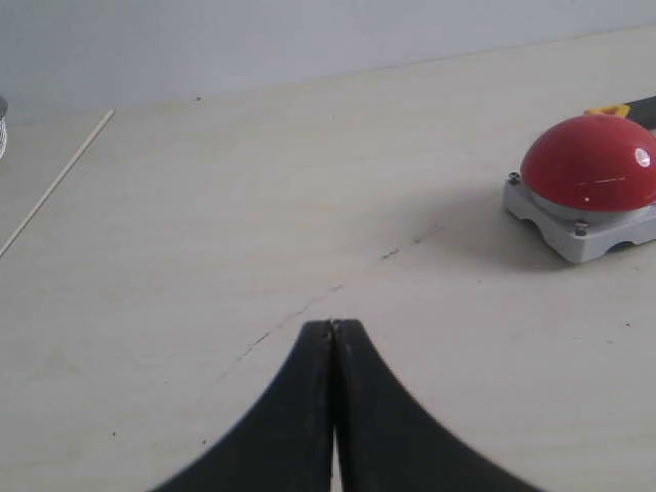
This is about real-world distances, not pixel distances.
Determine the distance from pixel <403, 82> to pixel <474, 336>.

About 382 mm.

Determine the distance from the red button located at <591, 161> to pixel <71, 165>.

About 531 mm.

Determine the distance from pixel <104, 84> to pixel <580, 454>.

About 653 mm.

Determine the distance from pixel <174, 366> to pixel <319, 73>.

About 439 mm.

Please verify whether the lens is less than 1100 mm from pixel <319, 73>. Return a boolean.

true

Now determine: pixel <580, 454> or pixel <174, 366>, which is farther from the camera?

Pixel <174, 366> sits farther back.

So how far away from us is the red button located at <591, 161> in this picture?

303 mm from the camera.

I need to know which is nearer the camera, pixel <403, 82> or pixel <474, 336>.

Looks like pixel <474, 336>.

